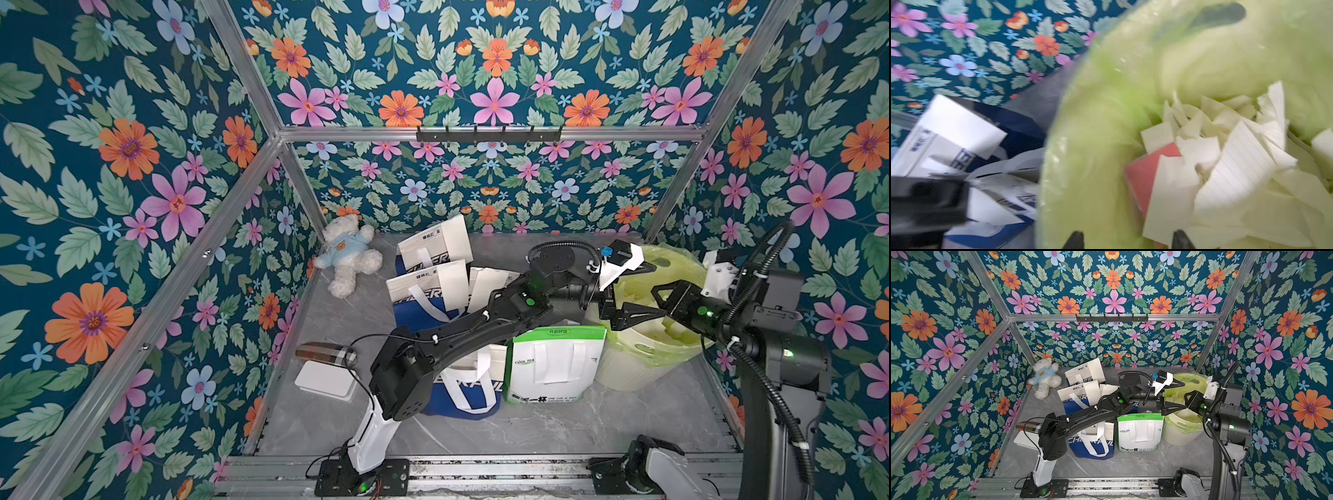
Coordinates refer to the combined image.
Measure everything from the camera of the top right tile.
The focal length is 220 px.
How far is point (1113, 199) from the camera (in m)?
0.250
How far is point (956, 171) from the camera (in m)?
0.495
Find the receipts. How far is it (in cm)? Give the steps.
Pixel: (1238, 171)
Edges: (1214, 167), (1258, 191)
Span in the image = sqrt((1258 - 1214)^2 + (191 - 167)^2) = 50 px
Real span ≈ 5.4 cm
Distance from the camera = focal length * real span / span in the image = 220 * 5.4 / 50 = 23.8 cm
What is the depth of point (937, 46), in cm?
59.8
